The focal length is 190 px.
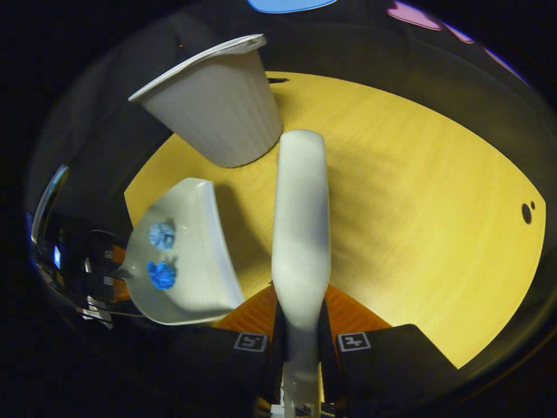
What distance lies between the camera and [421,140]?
229mm

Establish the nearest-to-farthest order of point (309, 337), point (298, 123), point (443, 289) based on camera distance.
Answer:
point (309, 337), point (443, 289), point (298, 123)

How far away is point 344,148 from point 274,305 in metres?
0.263

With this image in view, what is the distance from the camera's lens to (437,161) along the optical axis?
21.0 cm

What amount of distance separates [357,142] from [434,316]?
1.068ft

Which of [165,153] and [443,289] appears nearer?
[443,289]

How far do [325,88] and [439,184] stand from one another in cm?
32.7

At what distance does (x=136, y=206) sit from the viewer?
0.399 metres

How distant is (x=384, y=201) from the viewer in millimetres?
219

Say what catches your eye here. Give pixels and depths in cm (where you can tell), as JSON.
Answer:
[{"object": "dustpan", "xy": [196, 261]}, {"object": "bin", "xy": [219, 104], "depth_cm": 17.1}]

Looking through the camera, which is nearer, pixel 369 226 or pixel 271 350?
pixel 271 350

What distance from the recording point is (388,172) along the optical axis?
0.762 ft

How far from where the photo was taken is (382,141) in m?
0.251

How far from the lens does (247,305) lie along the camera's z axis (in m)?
0.104

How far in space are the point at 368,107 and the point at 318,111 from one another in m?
0.100

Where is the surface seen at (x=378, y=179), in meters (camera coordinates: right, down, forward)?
(0.141, -0.049, 0.233)

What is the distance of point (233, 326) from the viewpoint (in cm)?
8.1

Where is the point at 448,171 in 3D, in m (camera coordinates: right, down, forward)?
(0.270, -0.072, 0.198)
